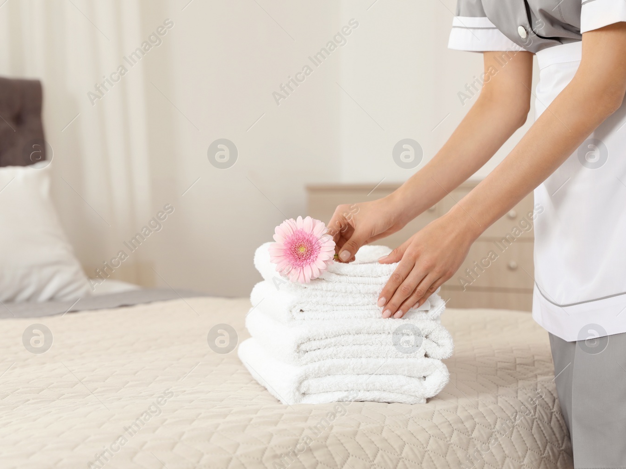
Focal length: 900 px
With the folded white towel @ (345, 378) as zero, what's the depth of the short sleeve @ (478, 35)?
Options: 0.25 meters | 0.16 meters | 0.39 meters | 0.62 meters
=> 0.25 meters
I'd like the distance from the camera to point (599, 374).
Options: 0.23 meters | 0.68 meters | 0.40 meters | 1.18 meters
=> 1.18 meters
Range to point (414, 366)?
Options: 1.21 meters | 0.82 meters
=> 1.21 meters
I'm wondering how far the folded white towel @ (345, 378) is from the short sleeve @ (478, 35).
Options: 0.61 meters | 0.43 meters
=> 0.61 meters
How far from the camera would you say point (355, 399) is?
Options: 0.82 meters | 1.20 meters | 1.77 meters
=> 1.20 meters
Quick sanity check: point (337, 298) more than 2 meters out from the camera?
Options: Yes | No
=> No
